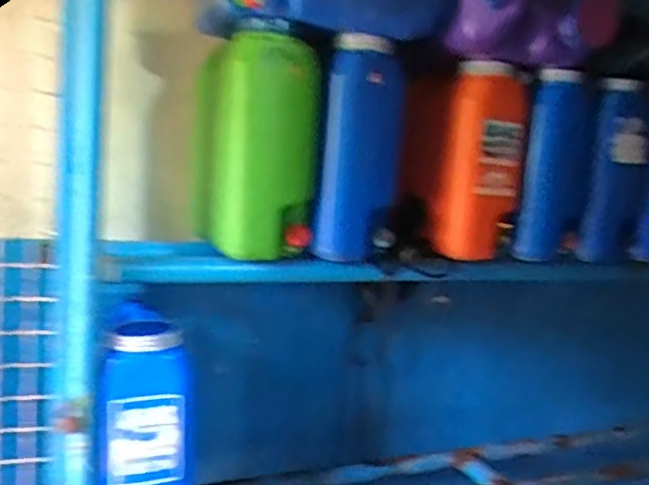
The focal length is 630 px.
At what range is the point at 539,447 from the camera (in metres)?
1.784

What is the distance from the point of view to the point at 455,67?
4.136 ft

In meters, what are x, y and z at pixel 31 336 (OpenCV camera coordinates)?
(-0.465, 0.150, 1.004)

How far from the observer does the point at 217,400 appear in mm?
1506

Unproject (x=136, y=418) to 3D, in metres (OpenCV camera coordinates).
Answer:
(-0.324, 0.305, 1.089)

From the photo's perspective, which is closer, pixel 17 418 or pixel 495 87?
pixel 17 418

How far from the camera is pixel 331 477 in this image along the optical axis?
1.592 metres

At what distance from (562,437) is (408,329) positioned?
2.267 feet

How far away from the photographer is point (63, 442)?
104.1 centimetres

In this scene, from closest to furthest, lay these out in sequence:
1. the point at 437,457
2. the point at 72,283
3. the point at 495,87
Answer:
the point at 72,283
the point at 495,87
the point at 437,457

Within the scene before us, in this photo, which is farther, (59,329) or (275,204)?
(275,204)

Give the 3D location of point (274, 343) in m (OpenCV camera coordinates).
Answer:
(-0.117, 0.239, 1.485)

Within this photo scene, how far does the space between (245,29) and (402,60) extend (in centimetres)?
31.8

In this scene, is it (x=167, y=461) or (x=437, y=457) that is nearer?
(x=167, y=461)

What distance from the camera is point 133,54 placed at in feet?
4.373

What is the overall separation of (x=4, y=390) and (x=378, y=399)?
1040 millimetres

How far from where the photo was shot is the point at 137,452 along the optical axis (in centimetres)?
109.4

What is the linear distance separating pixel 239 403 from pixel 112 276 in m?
0.573

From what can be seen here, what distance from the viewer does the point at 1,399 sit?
1.008 m

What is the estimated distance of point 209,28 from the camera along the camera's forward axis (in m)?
1.183

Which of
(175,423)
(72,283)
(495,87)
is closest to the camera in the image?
(72,283)

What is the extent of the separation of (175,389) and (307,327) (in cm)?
44.3

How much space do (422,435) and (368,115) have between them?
110.5 centimetres
